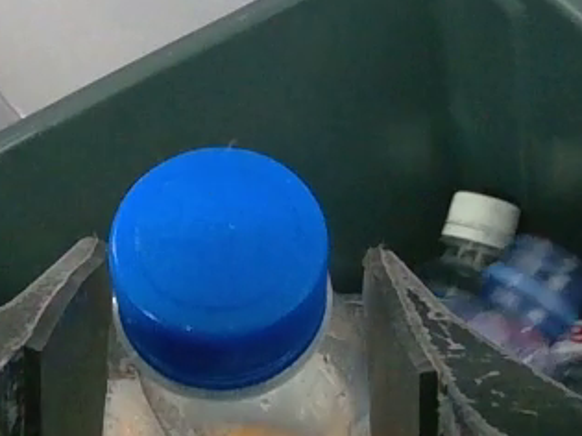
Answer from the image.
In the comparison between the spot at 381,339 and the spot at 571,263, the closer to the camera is the spot at 381,339.
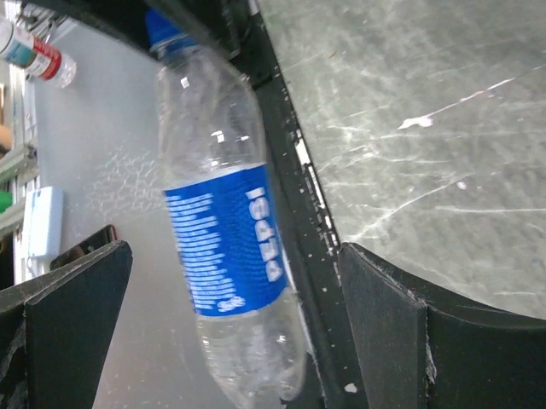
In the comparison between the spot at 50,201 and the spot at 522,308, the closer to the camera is the spot at 522,308.
